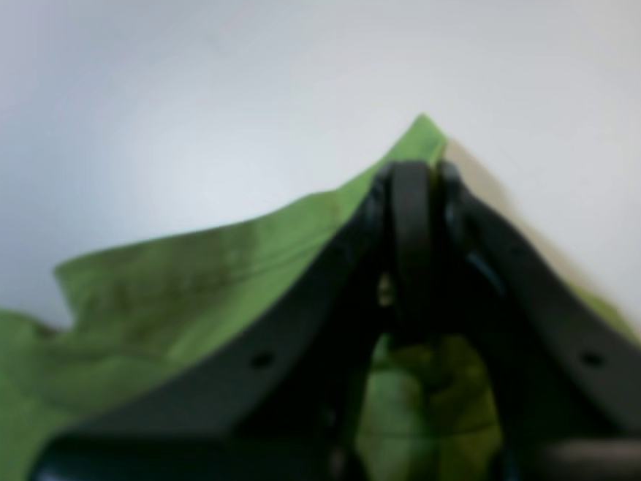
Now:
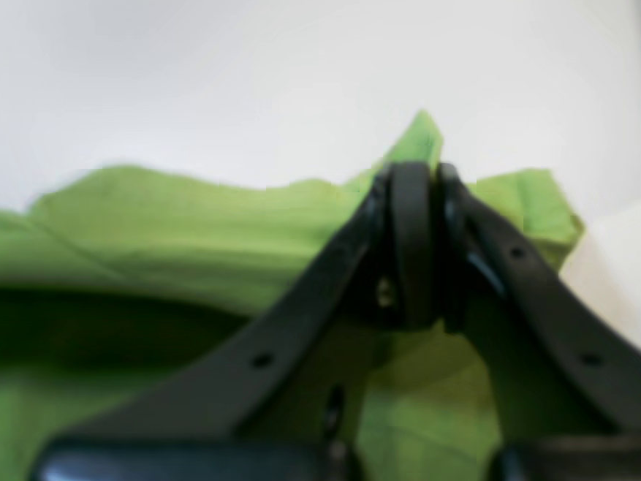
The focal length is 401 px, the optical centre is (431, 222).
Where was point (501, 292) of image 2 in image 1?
on the gripper
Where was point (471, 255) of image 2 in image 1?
on the gripper
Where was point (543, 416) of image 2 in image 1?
on the gripper
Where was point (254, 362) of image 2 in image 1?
on the gripper
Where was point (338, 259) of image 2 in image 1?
on the gripper
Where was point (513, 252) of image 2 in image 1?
on the gripper
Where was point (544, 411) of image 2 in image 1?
on the gripper
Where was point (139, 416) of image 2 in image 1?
on the gripper
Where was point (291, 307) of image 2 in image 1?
on the gripper
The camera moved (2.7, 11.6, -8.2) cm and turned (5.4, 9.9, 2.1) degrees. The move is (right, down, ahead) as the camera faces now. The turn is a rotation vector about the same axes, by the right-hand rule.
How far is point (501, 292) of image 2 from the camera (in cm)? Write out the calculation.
Same point in image 1: it moves with the camera, so can't triangulate
Depth by eye ≈ 7.5 cm
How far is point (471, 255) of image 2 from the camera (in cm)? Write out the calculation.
Same point in image 1: it moves with the camera, so can't triangulate
Depth by eye ≈ 8.8 cm
